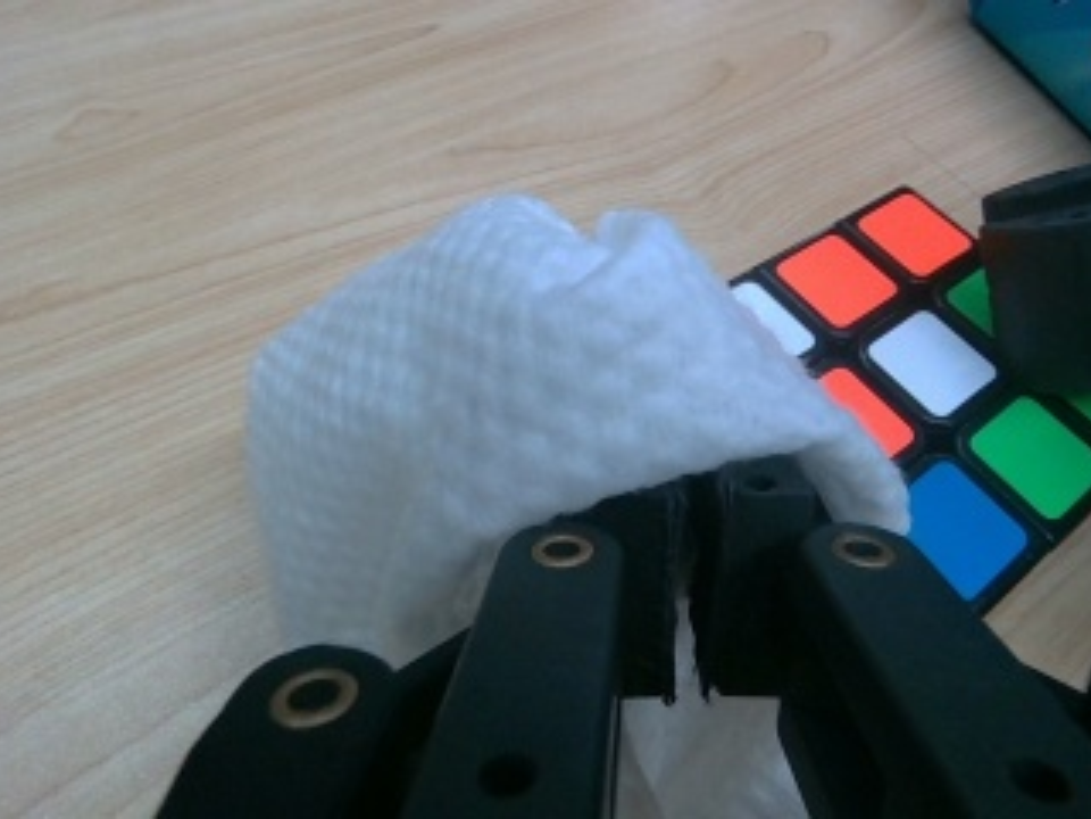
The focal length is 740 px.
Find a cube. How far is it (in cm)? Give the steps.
Location: (932, 366)
Endpoints: (831, 230), (1087, 514)
Apparent span = √((1087 - 831)² + (514 - 230)²) = 382 px
Actual span ≈ 5.4 cm
Distance from the camera = focal length × actual span / apparent span = 740 × 5.4 / 382 = 10.5 cm
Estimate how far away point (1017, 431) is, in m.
0.10
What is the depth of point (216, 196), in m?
0.19
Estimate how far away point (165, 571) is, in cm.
13.7
